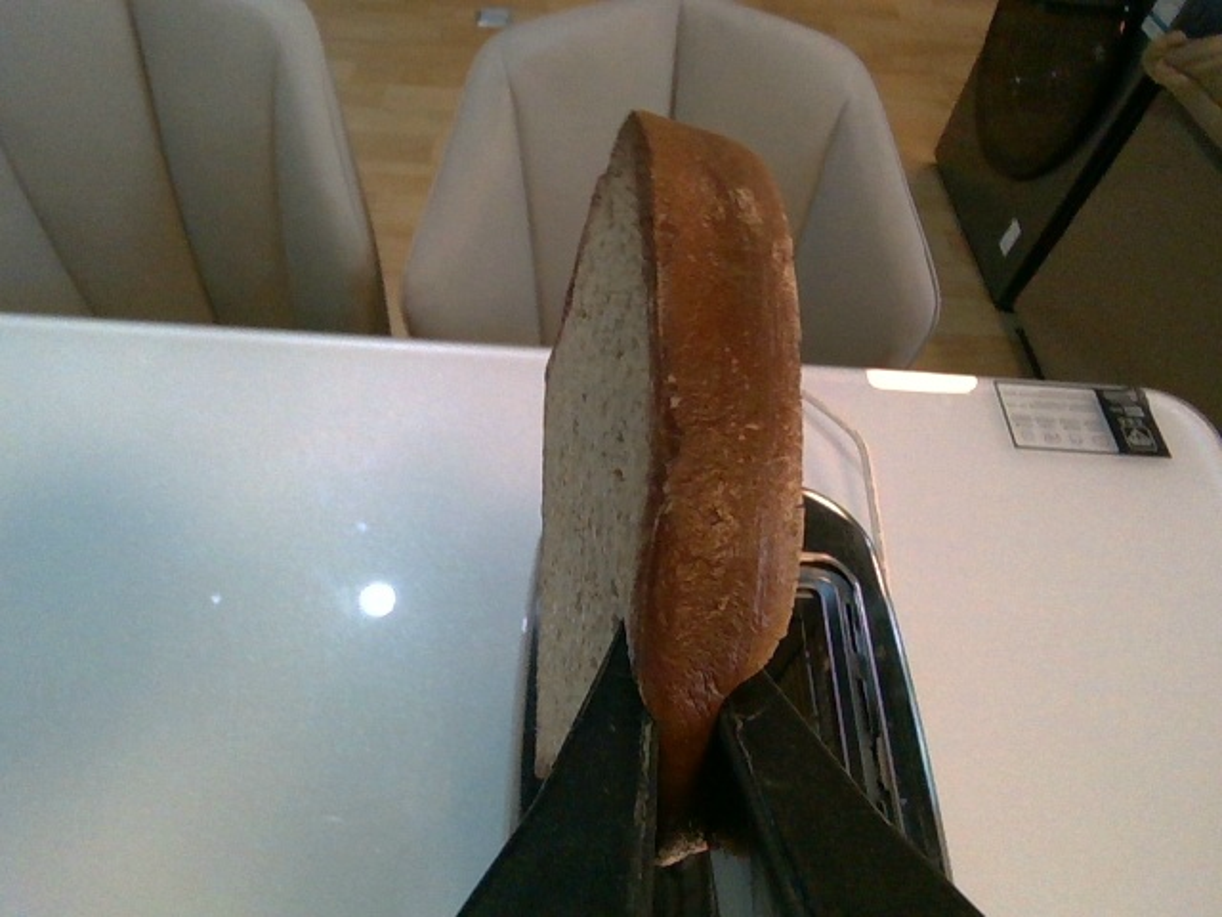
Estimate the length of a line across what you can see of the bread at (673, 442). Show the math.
True span ≈ 8.6 cm
Endpoints: (661, 825), (684, 127)
Span in the image = √((684 − 661)² + (825 − 127)²) = 698 px
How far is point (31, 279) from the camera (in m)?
0.77
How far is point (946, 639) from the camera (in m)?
0.52
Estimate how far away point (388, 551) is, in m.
0.53
